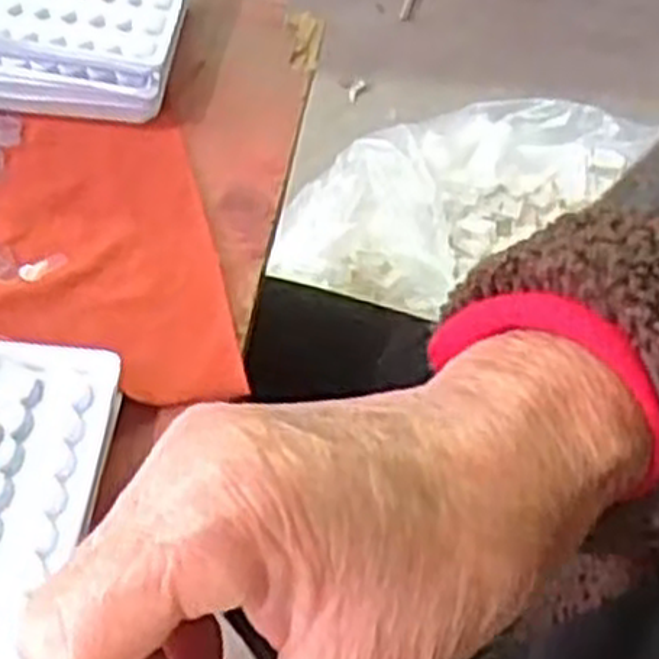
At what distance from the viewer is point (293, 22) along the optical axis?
1.556 feet

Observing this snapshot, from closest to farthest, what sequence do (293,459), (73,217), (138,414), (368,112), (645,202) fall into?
(293,459) < (645,202) < (138,414) < (73,217) < (368,112)

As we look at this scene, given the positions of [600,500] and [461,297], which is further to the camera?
[461,297]

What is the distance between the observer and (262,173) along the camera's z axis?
416mm

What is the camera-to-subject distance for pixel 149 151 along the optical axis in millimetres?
420

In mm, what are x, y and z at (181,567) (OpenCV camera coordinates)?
(-28, 44, 207)

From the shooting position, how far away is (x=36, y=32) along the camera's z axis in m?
0.413

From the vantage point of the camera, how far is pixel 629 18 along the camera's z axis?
1240 millimetres

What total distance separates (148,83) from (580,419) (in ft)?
0.767

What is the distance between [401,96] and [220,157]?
77.8 centimetres

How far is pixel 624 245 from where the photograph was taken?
27.7 centimetres

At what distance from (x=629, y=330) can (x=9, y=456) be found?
0.179 meters

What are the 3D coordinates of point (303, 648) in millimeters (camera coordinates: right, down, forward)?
(-6, 62, 223)

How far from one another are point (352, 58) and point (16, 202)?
85.7 cm

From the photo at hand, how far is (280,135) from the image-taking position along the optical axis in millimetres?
432

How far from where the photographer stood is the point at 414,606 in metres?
0.225

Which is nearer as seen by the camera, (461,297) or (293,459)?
(293,459)

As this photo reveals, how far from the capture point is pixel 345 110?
1.178 meters

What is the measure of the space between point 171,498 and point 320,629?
0.039 m

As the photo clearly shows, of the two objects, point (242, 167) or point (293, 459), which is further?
point (242, 167)

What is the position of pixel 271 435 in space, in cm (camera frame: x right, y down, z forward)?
(-1.2, 2.1, 22.5)

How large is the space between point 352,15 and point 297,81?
2.776 feet

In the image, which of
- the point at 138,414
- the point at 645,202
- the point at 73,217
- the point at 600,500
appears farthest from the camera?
the point at 73,217
